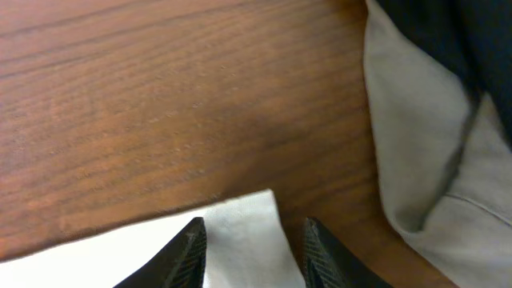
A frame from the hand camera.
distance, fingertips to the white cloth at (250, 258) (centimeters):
1.2
